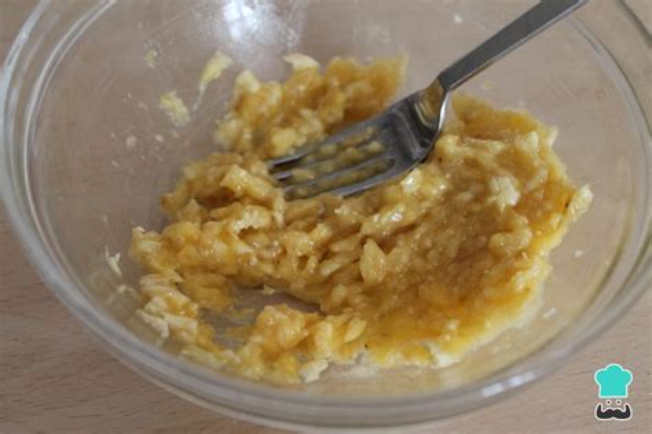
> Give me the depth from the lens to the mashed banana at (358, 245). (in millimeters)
Somewhere near 427mm.
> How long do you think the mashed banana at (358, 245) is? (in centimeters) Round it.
close to 15cm
